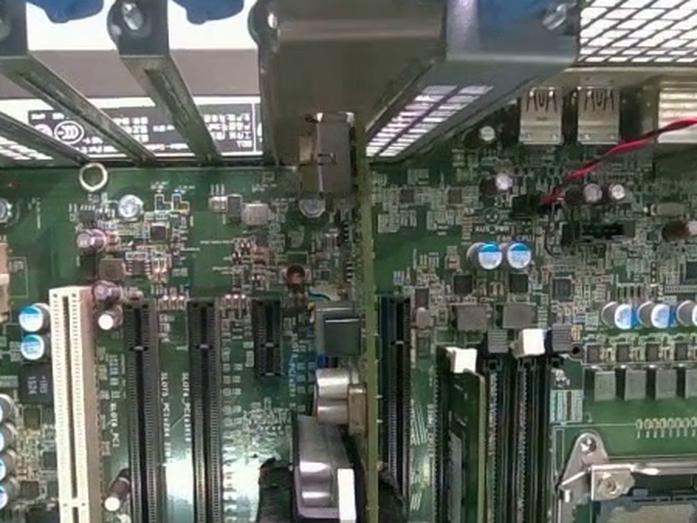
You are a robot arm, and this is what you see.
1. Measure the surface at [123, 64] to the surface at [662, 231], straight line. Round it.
0.18 m
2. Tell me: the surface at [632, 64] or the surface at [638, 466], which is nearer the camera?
the surface at [632, 64]
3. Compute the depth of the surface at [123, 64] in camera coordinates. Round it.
0.10 m
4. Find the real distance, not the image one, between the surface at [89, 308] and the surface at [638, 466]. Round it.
0.19 m
